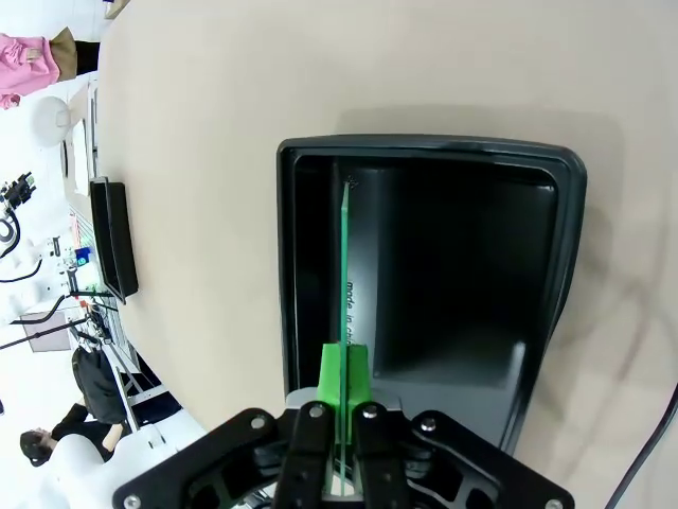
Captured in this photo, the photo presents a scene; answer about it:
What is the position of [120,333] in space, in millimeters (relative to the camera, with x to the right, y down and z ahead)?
(-1045, 326, 1579)

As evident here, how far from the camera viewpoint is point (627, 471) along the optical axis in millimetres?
116

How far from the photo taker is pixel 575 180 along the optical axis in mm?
95

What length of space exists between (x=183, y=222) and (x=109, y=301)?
1481 mm

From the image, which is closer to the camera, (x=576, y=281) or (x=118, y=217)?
(x=576, y=281)

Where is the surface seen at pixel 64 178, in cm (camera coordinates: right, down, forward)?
(-175.4, -55.0, 192.0)

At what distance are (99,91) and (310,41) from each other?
0.565m

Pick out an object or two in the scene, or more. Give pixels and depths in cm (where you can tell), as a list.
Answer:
- black tray [535,265]: 13.5 cm
- BCB [343,284]

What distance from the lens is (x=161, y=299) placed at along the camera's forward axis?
1.473ft

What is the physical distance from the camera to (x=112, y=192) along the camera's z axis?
453mm

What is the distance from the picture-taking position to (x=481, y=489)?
3.11 inches

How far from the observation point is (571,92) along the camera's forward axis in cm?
11.1

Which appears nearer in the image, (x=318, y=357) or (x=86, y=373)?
(x=318, y=357)

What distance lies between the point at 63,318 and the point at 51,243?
0.549 m

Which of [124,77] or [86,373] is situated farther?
[86,373]

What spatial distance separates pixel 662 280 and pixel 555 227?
0.169ft

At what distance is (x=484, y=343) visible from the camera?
15.8 centimetres

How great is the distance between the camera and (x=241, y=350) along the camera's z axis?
32.2 centimetres
